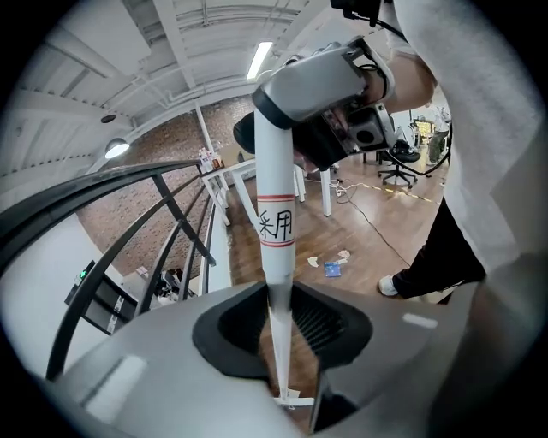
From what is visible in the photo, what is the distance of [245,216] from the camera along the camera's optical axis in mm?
1848

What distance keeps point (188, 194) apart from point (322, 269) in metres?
3.796

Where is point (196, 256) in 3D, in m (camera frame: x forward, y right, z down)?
(3.127, -2.205, 1.078)

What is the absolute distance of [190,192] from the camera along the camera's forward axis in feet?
10.539

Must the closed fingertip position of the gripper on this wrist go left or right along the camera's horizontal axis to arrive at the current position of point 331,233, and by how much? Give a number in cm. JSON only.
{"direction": "right", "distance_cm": 48.8}

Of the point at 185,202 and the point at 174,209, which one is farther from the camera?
the point at 185,202

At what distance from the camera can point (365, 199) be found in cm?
142.4

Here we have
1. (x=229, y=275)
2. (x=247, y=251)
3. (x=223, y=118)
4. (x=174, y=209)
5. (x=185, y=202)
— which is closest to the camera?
(x=174, y=209)

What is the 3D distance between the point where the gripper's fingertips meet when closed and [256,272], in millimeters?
957

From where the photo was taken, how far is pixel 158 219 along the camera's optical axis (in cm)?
310.2

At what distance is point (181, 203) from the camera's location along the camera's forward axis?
3187mm

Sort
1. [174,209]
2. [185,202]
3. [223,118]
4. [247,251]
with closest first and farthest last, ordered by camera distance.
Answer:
[174,209] < [247,251] < [223,118] < [185,202]

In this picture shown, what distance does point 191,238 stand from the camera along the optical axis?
809 mm

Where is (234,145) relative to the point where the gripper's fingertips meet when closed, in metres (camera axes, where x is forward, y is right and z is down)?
(0.619, -0.277, -0.499)

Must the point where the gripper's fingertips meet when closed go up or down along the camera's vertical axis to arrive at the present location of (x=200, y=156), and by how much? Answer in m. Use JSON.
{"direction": "up", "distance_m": 0.793}

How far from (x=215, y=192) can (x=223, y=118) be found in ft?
7.212

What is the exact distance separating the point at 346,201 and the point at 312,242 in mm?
814

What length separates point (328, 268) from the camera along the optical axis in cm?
83.4

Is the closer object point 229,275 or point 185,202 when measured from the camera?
point 229,275

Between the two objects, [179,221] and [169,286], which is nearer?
[179,221]

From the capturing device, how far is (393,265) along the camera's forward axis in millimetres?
673

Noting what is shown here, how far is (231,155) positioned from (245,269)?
2.873 ft

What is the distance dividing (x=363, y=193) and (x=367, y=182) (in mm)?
452

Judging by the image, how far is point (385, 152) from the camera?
1.428 metres

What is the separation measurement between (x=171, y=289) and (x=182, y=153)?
4504 mm

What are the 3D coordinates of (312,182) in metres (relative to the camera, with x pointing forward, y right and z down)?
(2.316, 0.646, -0.638)

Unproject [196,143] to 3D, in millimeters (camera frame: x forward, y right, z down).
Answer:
(2778, -2095, -1917)
